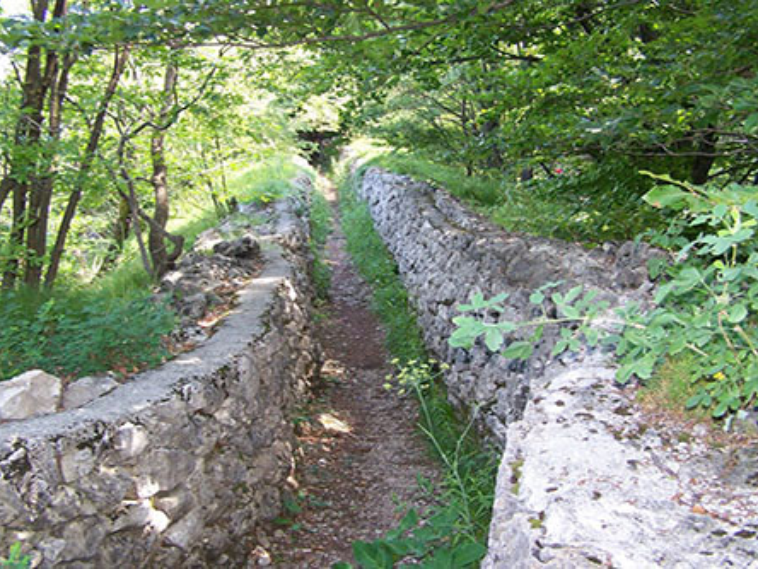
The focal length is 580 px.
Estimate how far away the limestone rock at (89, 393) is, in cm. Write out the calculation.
Edge pixels: (61, 405), (115, 379)
Real span ≈ 36.1 cm
Apparent span = √((115 − 61)² + (405 − 379)²) = 60 px
Distance from the camera = focal length × real span / apparent span = 580 × 36.1 / 60 = 349.0 cm
